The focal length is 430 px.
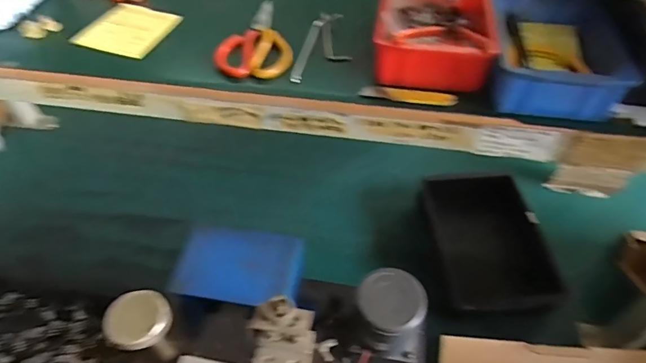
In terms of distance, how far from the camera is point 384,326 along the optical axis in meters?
0.479

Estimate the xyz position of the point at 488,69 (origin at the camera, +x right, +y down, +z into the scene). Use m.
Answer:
(0.176, -0.119, 0.461)

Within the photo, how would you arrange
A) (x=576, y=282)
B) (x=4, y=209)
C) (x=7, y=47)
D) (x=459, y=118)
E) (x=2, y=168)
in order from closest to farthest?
(x=459, y=118) < (x=7, y=47) < (x=576, y=282) < (x=4, y=209) < (x=2, y=168)

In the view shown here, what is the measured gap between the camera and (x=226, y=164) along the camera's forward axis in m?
1.008

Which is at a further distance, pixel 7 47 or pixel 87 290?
pixel 87 290

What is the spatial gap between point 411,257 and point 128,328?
0.610 m

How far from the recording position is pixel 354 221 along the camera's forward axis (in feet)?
2.950

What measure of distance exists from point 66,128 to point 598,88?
1.213 m

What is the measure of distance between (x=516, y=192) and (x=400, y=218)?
0.231 m

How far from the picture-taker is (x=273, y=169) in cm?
96.1

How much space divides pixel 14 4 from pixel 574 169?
78.8cm

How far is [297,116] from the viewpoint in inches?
20.59

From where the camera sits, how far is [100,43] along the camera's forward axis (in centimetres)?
57.7

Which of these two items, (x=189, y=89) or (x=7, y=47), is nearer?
(x=189, y=89)

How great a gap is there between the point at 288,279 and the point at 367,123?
204 millimetres

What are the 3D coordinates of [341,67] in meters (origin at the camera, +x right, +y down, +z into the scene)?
(0.023, -0.144, 0.550)

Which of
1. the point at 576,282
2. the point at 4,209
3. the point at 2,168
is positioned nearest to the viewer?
the point at 576,282

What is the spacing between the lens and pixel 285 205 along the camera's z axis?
36.82 inches

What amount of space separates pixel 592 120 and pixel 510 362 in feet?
1.222

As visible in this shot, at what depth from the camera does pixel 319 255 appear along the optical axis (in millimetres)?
908

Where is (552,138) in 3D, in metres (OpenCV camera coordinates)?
(0.256, -0.048, 0.486)

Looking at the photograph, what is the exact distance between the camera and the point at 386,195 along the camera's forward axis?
2.901ft

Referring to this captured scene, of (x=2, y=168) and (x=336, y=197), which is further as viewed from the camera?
(x=2, y=168)
